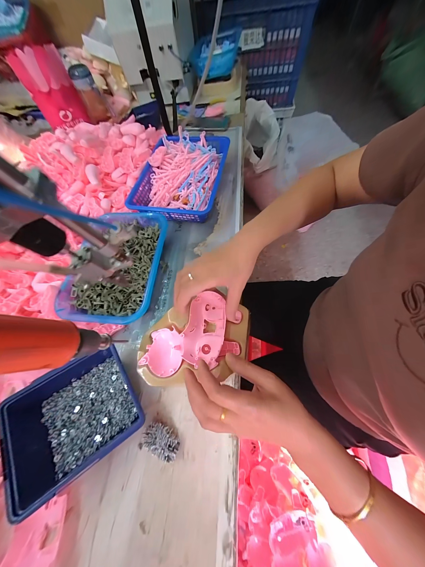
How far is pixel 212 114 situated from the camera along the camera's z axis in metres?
0.65

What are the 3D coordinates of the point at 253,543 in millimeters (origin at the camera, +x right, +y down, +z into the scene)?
(106, 667, 467)

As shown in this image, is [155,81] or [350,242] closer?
[155,81]

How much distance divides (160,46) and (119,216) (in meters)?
0.56

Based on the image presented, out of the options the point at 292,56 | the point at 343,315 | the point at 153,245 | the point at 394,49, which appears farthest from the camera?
the point at 394,49

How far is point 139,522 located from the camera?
9.80 inches

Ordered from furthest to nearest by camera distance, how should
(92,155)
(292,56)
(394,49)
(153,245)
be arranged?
(394,49) > (292,56) > (92,155) > (153,245)

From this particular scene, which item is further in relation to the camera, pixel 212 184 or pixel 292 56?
pixel 292 56

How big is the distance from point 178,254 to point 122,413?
31.5 centimetres

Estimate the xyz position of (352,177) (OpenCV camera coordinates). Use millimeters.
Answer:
(215, -162, 279)

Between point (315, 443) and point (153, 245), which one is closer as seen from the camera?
point (315, 443)

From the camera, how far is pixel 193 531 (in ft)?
0.79

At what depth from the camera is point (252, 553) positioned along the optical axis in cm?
46.5

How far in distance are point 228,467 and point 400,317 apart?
0.977ft

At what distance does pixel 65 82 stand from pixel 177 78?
34.4 centimetres

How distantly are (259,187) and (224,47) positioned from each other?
63.8cm

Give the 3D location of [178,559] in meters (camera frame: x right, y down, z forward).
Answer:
(-0.043, 0.348, 0.230)

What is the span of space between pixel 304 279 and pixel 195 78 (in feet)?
3.50

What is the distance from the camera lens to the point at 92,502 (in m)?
0.26

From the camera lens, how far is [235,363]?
231 mm

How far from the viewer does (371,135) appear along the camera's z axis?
147.8cm

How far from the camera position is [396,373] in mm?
183

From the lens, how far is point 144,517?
0.25 meters
